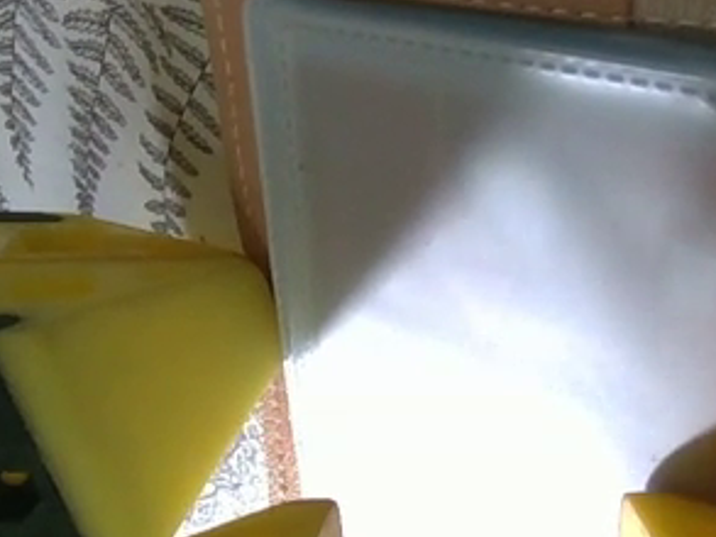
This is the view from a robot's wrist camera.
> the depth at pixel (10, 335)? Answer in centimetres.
10.5 centimetres
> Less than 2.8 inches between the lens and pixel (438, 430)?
no
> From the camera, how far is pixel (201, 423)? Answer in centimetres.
12.4 centimetres
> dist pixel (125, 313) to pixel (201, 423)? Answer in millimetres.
18 millimetres
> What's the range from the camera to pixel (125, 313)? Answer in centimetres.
11.5 centimetres
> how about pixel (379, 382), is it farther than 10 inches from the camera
no
